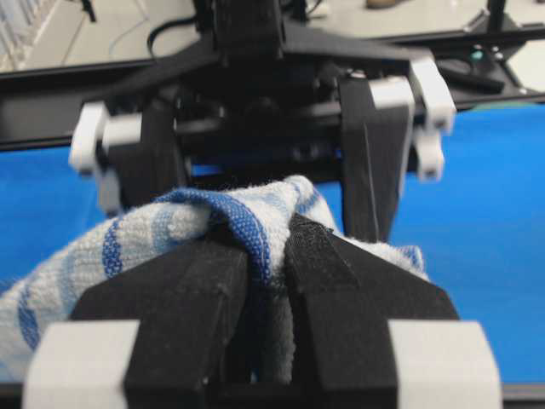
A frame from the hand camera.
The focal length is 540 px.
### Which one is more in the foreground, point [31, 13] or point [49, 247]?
Point [49, 247]

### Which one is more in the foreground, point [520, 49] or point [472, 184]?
Point [472, 184]

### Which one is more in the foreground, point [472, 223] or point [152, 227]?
Point [152, 227]

